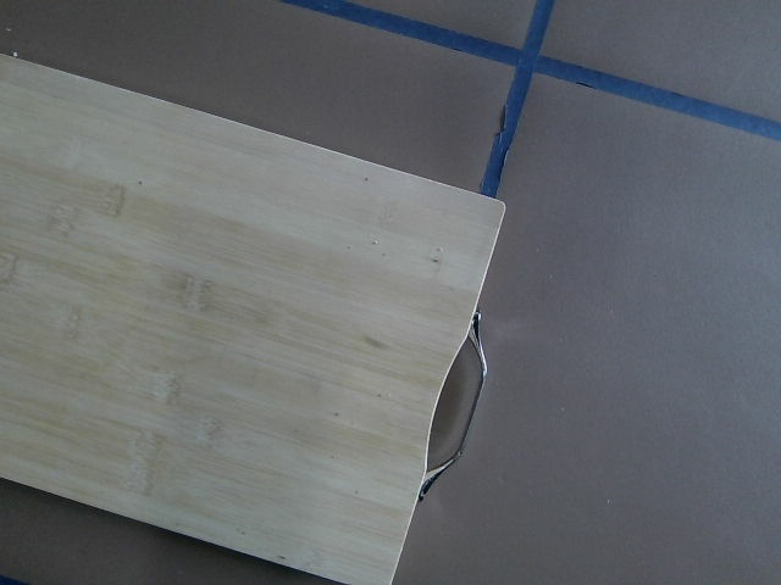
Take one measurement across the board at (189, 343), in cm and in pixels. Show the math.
Actual size ~ 24.2 cm
Edge pixels: (137, 518), (254, 128)
Size in the image = sqrt((254 - 137)**2 + (518 - 128)**2) = 407 px
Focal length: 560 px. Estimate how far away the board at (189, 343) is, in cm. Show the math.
Depth = focal length * actual size / size in the image = 560 * 24.2 / 407 = 33.3 cm
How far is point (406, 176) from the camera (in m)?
0.329
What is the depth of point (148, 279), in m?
0.332
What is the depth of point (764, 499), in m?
0.337
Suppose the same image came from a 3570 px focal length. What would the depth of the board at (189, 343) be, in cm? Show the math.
Depth = focal length * actual size / size in the image = 3570 * 24.2 / 407 = 212.3 cm
